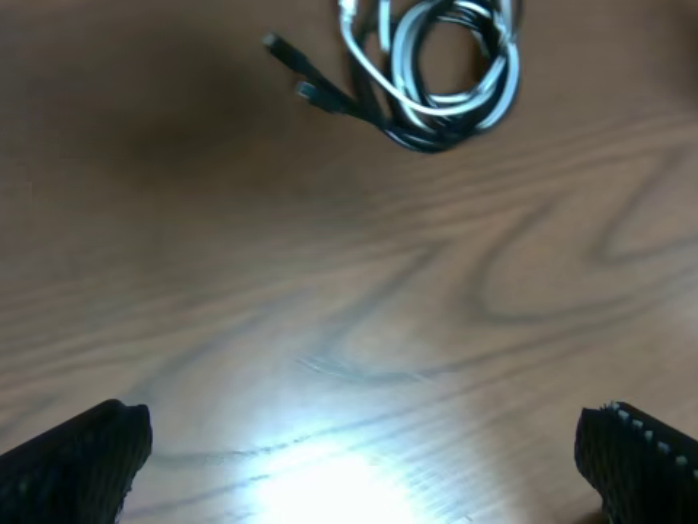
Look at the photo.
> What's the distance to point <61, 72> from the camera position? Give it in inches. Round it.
About 10 in
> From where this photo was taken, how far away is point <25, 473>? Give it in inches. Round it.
About 3 in
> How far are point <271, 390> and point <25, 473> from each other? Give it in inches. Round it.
About 8 in
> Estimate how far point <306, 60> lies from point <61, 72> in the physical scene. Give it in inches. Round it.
About 5 in
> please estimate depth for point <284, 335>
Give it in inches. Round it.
About 10 in
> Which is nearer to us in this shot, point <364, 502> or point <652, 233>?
Point <364, 502>
